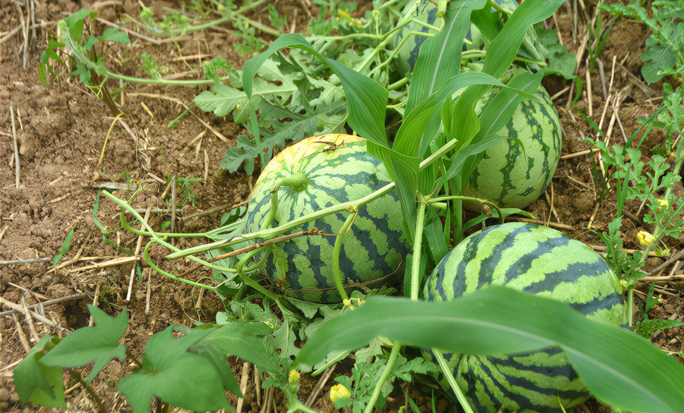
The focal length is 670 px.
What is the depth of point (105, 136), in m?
1.16
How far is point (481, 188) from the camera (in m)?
0.99
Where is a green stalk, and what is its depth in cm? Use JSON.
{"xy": [312, 215], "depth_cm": 79.9}
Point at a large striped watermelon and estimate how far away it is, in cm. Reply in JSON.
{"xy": [534, 276], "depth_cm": 74.6}
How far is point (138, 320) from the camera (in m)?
0.98
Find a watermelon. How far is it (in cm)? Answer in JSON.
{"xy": [317, 192], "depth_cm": 85.7}
